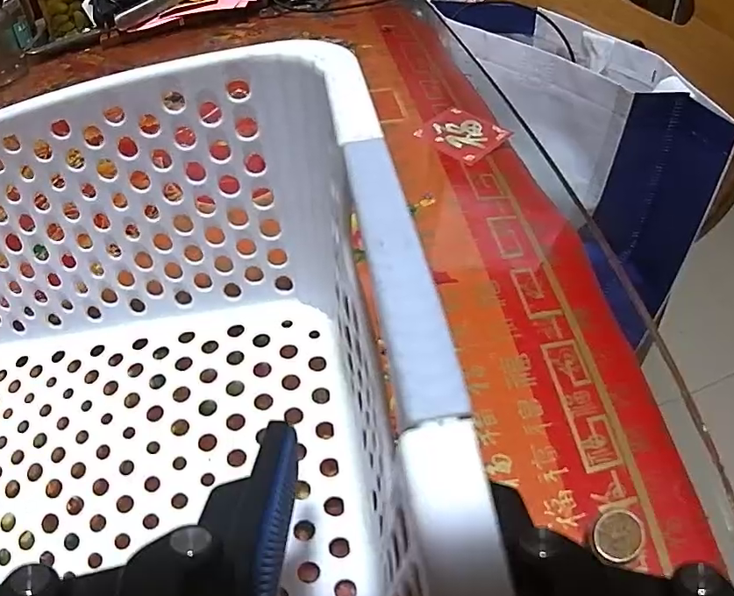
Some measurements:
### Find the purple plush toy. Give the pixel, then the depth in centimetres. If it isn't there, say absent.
absent

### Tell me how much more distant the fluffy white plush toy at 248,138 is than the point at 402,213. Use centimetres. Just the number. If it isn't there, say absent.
absent

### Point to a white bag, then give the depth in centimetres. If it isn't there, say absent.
613,117, 42.3 centimetres

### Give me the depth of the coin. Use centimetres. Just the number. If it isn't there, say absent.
17.5

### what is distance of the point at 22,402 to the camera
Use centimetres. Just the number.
21.4

